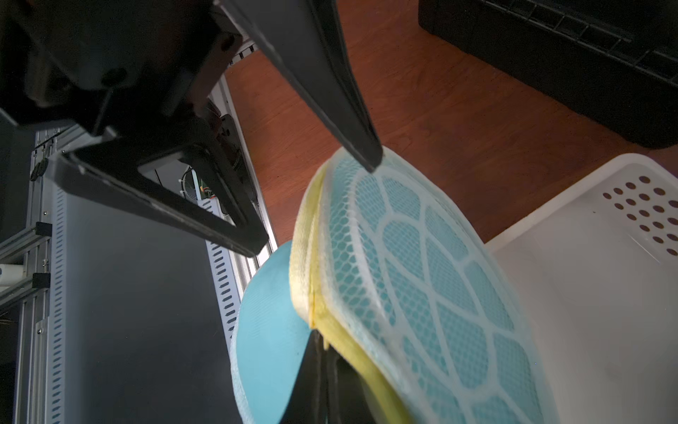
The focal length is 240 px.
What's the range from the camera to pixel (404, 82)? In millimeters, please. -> about 415 mm
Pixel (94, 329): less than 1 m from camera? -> yes
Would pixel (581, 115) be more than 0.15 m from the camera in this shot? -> yes
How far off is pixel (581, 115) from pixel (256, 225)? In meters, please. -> about 0.465 m
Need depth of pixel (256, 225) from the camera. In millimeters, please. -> about 140 mm
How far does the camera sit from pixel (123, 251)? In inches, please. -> about 18.4 in
